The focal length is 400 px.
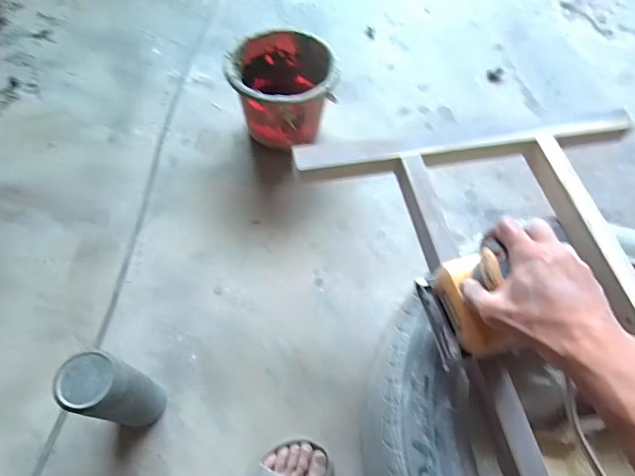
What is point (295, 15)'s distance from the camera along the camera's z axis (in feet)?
3.776

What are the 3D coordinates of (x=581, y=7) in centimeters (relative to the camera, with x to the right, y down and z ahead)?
(85.8, -75.1, 131.2)

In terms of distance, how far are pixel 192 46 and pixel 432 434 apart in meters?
1.083

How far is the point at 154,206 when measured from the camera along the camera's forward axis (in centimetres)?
82.7

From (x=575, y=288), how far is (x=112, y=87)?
1.056m

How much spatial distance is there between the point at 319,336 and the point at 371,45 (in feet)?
2.737

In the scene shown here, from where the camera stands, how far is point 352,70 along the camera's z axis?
3.444 ft

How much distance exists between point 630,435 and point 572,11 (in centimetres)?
148.8

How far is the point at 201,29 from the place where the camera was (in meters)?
1.125

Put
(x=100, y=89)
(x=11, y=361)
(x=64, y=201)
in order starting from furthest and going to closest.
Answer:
1. (x=100, y=89)
2. (x=64, y=201)
3. (x=11, y=361)

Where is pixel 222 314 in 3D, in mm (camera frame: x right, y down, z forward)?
(-168, 136, 714)

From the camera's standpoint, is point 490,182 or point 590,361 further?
point 490,182

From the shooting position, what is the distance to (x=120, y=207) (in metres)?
0.820

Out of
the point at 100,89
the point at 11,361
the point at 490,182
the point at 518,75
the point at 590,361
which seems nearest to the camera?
the point at 590,361

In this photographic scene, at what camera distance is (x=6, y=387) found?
0.628 m

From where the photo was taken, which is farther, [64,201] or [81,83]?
[81,83]

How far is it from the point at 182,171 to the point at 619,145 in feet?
3.311

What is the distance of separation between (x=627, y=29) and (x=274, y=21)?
3.552 feet

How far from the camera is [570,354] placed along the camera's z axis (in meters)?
0.287

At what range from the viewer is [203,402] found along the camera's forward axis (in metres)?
0.644

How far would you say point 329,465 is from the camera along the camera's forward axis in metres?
0.600

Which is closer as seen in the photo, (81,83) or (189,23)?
(81,83)

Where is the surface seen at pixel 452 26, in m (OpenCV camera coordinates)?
(0.403, -0.631, 1.201)
